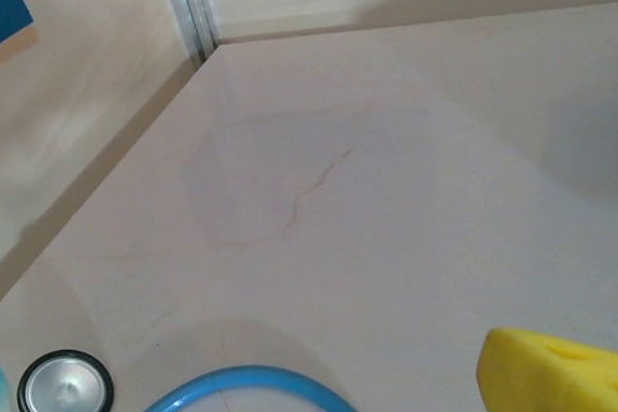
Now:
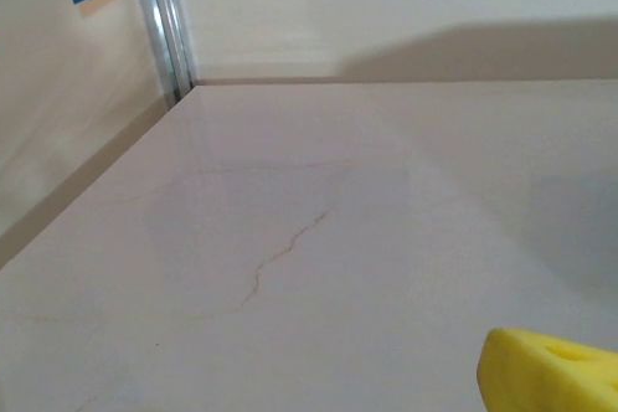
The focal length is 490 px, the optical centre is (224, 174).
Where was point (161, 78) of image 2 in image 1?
[186, 41]
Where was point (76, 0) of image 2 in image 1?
out of view
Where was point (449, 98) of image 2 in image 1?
[463, 35]
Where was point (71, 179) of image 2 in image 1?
[114, 141]
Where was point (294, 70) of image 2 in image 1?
[312, 21]
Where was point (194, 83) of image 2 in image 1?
[217, 43]
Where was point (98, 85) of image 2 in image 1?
[130, 52]
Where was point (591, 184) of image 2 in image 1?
[596, 103]
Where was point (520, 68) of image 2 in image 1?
[532, 0]
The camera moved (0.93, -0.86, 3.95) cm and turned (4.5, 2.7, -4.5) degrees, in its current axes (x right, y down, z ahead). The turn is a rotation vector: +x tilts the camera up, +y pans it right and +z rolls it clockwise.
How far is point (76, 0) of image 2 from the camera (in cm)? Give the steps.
Same point in image 1: out of view, so can't triangulate
Depth ≈ 45.5 cm
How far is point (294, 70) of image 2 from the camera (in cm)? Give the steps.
Same point in image 1: (312, 21)
Lens distortion: small
With the camera's turn undone = (312, 21) rotated by (-4.5, -2.7, 4.5) degrees = (297, 69)
Disparity in x = 297 - 294 = 3 px, too small to triangulate
Depth ≈ 55.7 cm
